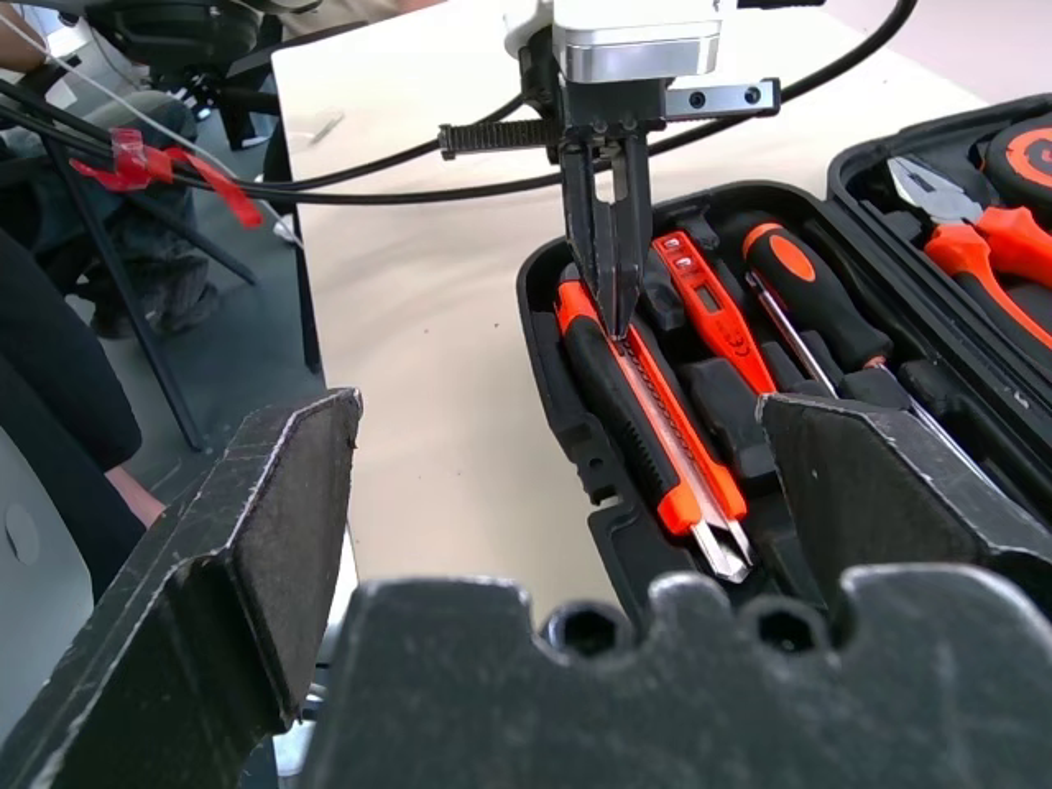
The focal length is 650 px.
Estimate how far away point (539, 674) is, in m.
0.045
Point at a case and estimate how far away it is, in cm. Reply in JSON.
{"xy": [988, 393], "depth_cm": 21.0}
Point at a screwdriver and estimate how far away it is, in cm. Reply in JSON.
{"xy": [786, 263], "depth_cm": 26.3}
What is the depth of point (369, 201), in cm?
38.5
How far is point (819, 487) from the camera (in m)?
0.086
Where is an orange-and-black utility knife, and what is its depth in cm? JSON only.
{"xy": [692, 492], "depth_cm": 21.2}
